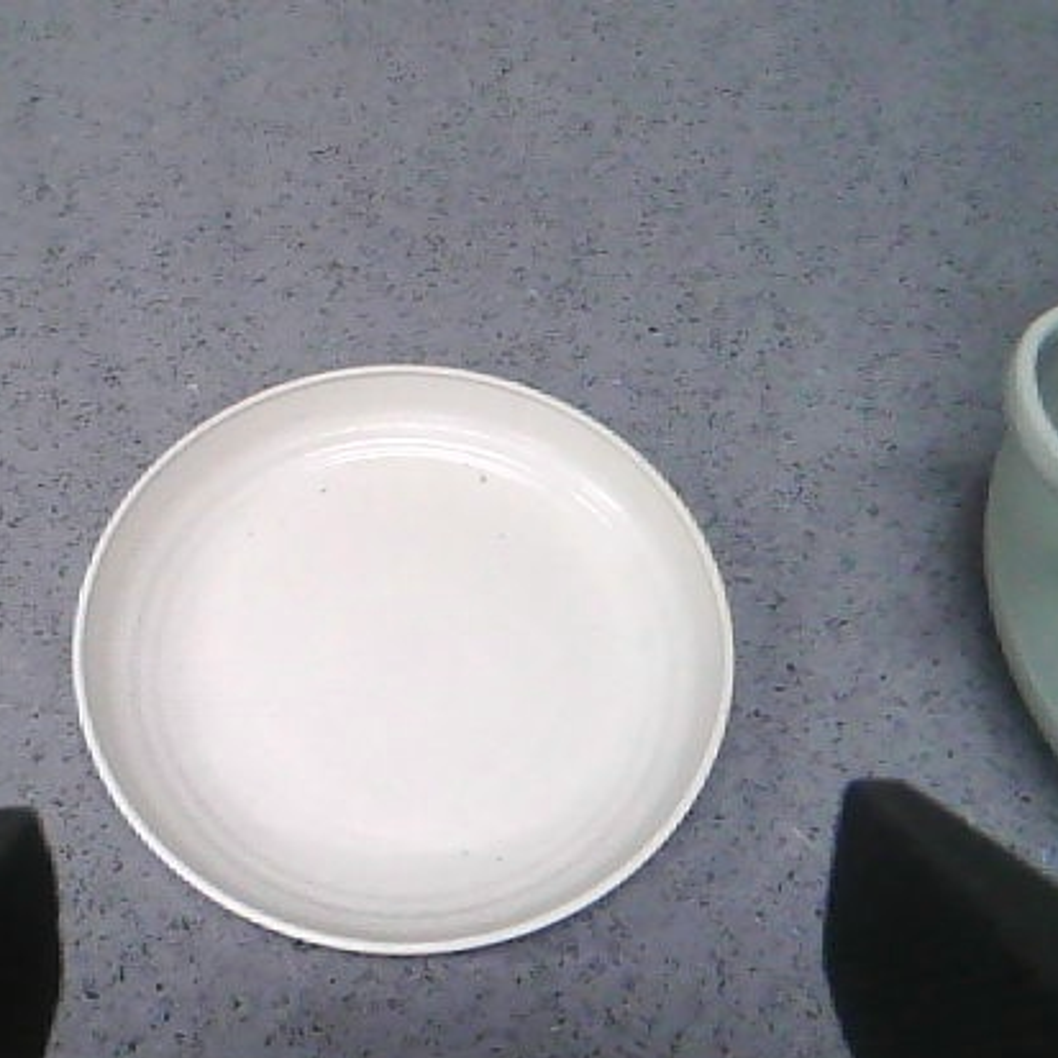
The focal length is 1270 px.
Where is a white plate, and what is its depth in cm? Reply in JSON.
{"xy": [406, 654], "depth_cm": 39.7}
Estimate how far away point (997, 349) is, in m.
0.48
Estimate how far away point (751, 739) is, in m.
0.40
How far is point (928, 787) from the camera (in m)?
0.39
